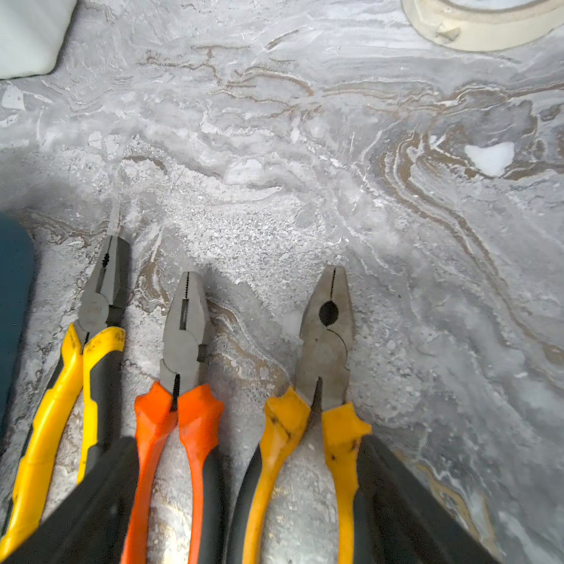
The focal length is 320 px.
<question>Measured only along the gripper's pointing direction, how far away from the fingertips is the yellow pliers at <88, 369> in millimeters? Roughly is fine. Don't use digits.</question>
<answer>sixty-eight millimetres</answer>
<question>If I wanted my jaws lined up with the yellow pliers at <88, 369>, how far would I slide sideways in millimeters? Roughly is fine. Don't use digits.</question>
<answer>eighty-nine millimetres left</answer>
